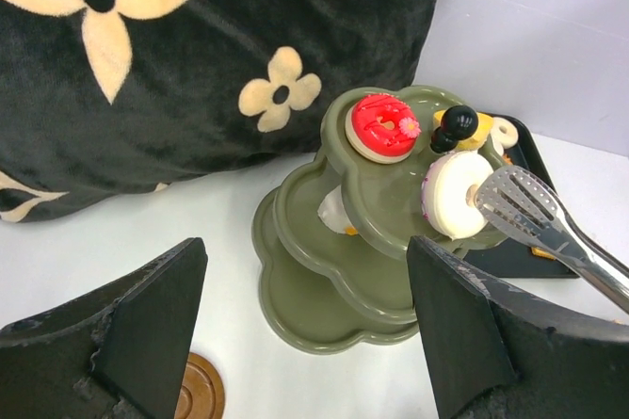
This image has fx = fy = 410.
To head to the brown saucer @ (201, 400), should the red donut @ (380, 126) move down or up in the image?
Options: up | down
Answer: down
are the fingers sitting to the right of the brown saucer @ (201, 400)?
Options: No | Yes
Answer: Yes
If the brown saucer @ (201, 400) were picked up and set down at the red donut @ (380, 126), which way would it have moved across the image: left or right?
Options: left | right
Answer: right
